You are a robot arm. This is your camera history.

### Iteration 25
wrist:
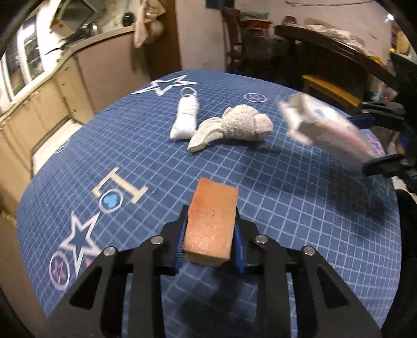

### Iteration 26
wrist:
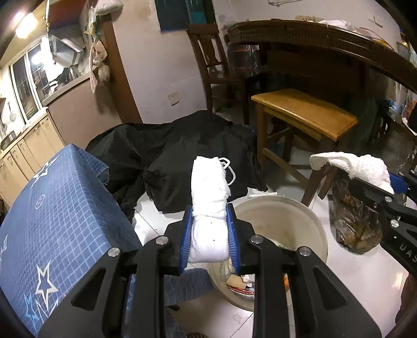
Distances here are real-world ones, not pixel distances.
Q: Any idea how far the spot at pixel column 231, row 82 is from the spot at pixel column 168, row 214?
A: 101.0 cm
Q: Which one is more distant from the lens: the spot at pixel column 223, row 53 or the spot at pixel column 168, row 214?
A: The spot at pixel column 223, row 53
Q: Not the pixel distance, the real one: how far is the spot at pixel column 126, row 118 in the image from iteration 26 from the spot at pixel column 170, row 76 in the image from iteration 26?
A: 46.3 cm
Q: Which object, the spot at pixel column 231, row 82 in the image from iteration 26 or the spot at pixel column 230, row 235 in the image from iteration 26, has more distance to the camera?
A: The spot at pixel column 231, row 82 in the image from iteration 26
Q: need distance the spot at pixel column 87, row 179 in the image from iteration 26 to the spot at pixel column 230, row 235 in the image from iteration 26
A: 29.2 cm
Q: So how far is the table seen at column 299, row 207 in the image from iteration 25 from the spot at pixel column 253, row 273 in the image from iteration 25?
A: 8.4 cm
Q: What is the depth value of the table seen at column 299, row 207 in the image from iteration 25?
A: 12.2 cm
